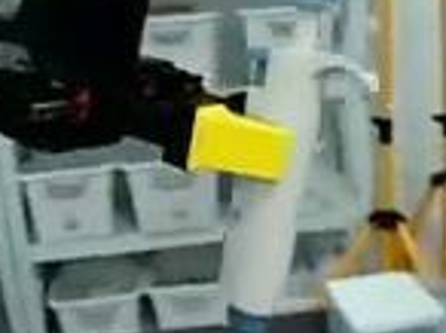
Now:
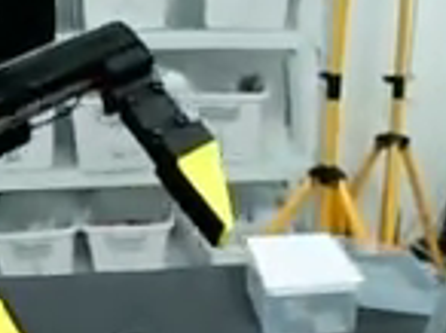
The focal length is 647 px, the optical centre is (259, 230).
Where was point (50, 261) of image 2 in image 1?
[116, 324]
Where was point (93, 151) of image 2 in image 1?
[152, 213]
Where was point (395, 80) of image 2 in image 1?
[444, 119]
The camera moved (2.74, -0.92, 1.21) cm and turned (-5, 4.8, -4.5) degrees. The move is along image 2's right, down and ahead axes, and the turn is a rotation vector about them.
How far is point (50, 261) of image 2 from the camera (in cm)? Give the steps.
Match in image 1: (116, 324)
Lens distortion: too large to triangulate
Depth by eye: about 204.9 cm
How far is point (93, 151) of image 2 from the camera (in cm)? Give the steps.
Match in image 1: (152, 213)
Lens distortion: too large to triangulate
Depth by eye: about 187.2 cm
